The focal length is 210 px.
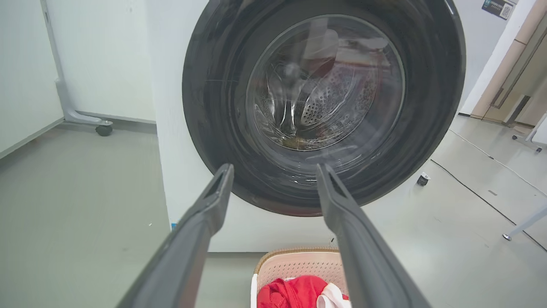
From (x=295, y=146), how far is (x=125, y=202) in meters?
0.64

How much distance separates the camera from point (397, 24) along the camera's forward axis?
29.3 cm

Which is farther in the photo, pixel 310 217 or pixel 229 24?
pixel 310 217

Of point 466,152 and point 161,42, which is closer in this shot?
point 161,42

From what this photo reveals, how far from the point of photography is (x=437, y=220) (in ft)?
3.08

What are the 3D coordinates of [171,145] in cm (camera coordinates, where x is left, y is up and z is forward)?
(19.4, 3.4, 38.9)

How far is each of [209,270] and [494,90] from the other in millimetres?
3695

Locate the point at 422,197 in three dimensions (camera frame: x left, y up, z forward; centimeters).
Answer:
(-79.4, -18.0, 109.0)

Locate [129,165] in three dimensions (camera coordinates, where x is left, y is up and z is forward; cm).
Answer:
(62.0, -0.7, 87.3)

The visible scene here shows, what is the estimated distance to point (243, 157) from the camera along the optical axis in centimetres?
40.0

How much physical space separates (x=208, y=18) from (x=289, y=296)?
0.54 metres

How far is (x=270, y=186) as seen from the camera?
0.43 meters

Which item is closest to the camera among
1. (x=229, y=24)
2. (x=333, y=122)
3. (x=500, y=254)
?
(x=229, y=24)

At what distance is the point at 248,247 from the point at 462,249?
88.0 centimetres

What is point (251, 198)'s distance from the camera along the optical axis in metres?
0.43

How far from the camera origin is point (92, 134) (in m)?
1.02

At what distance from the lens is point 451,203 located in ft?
3.57

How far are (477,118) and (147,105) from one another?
12.497 feet

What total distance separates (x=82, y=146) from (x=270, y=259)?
3.367ft

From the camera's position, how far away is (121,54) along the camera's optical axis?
884 millimetres

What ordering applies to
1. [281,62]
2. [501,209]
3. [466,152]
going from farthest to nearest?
1. [466,152]
2. [501,209]
3. [281,62]

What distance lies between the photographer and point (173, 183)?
43.6 cm

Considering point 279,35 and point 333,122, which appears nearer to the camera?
point 279,35
